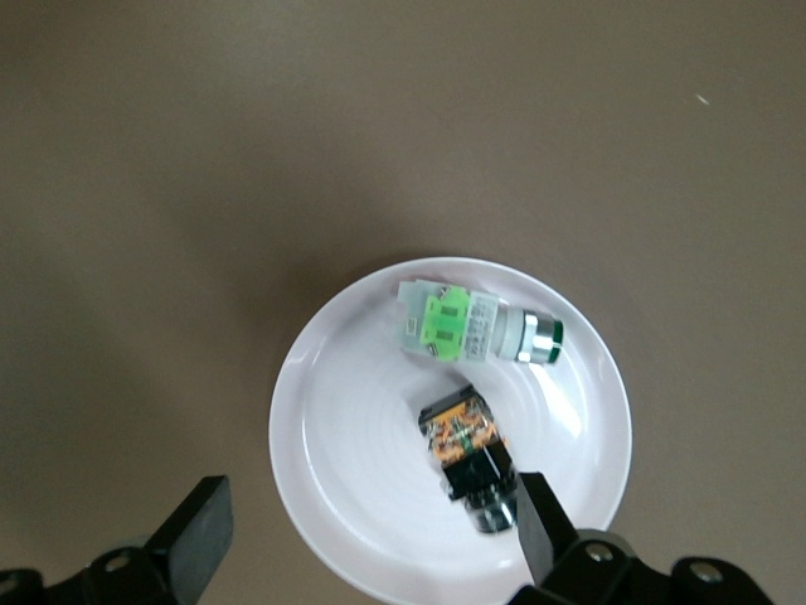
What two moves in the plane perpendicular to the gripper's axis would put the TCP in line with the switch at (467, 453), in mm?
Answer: Right: 42 mm, down: 21 mm
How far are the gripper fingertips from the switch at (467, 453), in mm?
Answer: About 85 mm
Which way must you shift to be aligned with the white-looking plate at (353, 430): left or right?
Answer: Left
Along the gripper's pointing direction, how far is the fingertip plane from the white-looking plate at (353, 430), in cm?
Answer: About 9.7 cm
